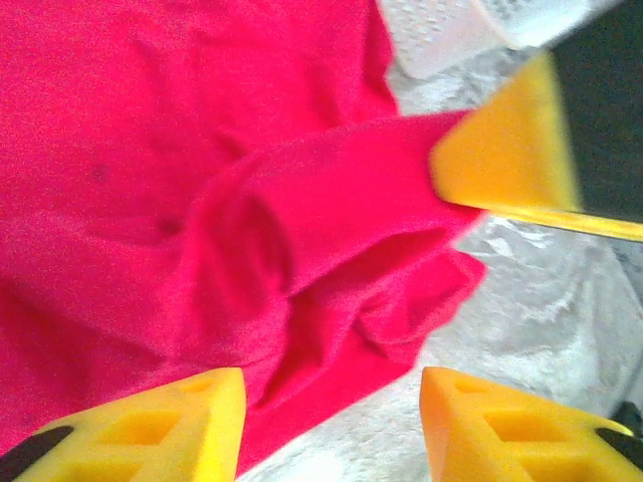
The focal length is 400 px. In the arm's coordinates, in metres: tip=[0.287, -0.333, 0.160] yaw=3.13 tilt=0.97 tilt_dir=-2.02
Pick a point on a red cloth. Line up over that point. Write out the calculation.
Red cloth: pixel (219, 201)
Going straight down, the gripper lands at: (190, 399)
Gap right in the picture ≈ -0.023 m, ignoring height (the point only appears right of the landing spot because of the viewpoint)
Gap up in the picture ≈ 0.060 m
Picture right, in the arm's axes = (cos(yaw), sin(yaw)) = (cos(3.13), sin(3.13)) = (-1.000, 0.012)
Picture up, in the arm's axes = (-sin(yaw), cos(yaw)) = (-0.012, -1.000)
Move = gap right * picture right + gap up * picture up = -0.023 * (-1.000, 0.012) + 0.060 * (-0.012, -1.000) = (0.022, -0.060) m
Target = tip + move = (0.287, -0.333) + (0.022, -0.060) = (0.309, -0.393) m
Length of the move = sqrt(0.022^2 + (-0.060)^2) = 0.064 m
Lined up already (within 0.02 m)? 0.064 >= 0.02, so no
